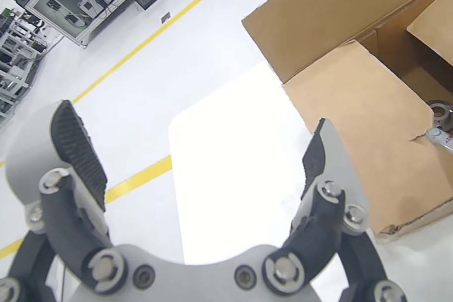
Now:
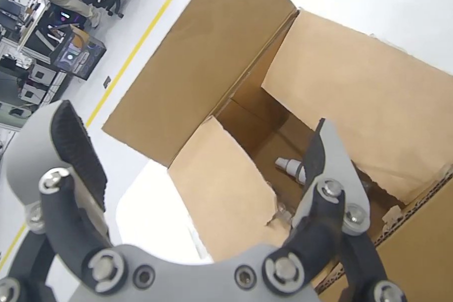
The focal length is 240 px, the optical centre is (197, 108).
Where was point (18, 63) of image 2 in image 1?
out of view
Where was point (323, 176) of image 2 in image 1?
on the gripper
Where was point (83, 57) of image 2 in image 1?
out of view
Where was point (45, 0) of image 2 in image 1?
out of view
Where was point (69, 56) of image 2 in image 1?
out of view
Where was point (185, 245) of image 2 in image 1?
[238, 169]
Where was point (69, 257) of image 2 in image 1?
on the gripper
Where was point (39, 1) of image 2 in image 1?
out of view
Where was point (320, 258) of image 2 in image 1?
on the gripper
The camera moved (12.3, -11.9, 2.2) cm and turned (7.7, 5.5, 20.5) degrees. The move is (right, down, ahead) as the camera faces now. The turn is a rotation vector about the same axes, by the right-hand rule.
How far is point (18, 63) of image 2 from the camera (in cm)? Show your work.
Same point in image 1: out of view, so can't triangulate
Depth: about 327.5 cm
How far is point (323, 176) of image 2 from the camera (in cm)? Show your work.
Same point in image 1: it moves with the camera, so can't triangulate
Depth: about 8.7 cm
